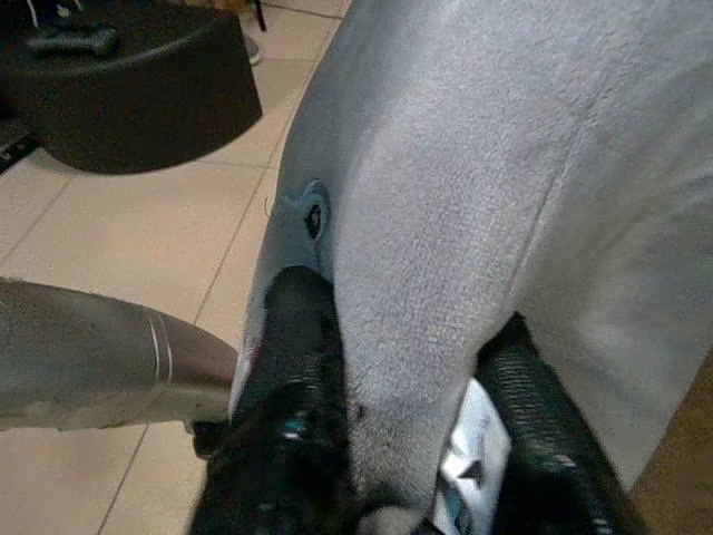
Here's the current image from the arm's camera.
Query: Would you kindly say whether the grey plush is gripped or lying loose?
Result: Gripped between the black fingers
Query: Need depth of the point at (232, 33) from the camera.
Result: 107.3cm
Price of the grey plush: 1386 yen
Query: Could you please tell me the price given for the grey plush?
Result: 1386 yen
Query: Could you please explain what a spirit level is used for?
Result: A spirit level is used to check whether a surface is perfectly horizontal or vertical.
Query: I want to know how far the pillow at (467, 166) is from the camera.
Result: 6.2cm
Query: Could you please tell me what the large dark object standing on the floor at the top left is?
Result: A dark ottoman or low seat
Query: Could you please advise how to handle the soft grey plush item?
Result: Squeeze it gently but firmly, as the soft fabric compresses and could slip or snag.
